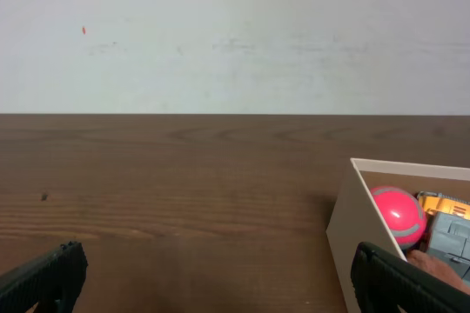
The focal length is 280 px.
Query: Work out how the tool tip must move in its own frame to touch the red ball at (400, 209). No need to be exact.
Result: 6 inches right, 3 inches down, 5 inches forward
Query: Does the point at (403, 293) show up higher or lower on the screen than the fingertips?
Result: lower
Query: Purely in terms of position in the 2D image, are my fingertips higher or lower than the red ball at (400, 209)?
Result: lower
